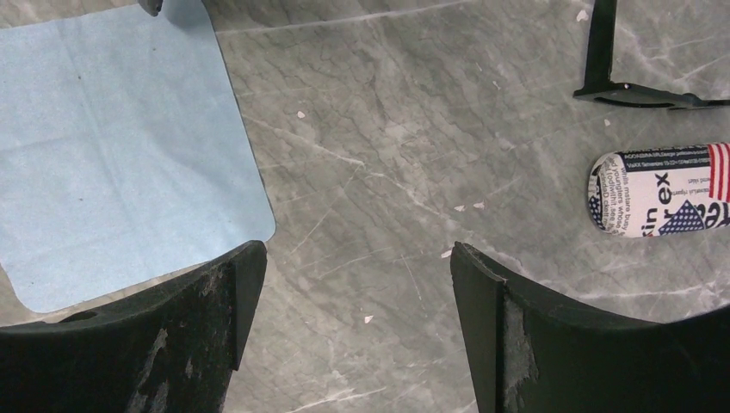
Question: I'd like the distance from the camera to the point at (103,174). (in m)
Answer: About 0.196 m.

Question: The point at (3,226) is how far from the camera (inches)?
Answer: Roughly 7.4 in from the viewpoint.

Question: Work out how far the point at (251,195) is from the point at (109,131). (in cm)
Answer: approx 7.9 cm

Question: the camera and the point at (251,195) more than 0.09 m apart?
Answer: yes

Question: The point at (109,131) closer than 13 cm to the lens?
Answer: no

